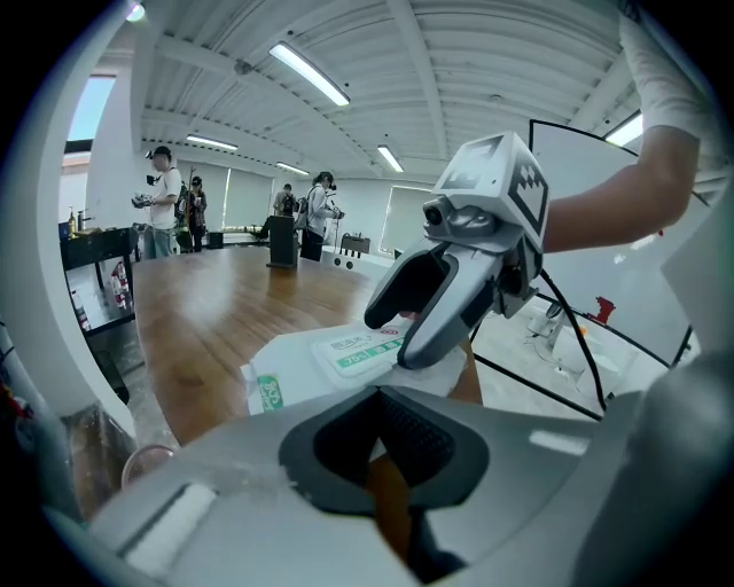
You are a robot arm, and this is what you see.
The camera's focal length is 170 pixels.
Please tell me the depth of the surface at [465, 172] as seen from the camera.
The camera is 11.0 cm from the surface at [465, 172].
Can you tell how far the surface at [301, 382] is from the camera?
Around 10.2 cm.
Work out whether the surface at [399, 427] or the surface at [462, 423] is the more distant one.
It would be the surface at [399, 427].
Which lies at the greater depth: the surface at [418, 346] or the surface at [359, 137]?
Probably the surface at [359, 137].
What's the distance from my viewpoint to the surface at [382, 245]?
It's roughly 484.0 cm from the lens.
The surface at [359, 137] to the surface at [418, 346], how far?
Close to 409.7 cm.
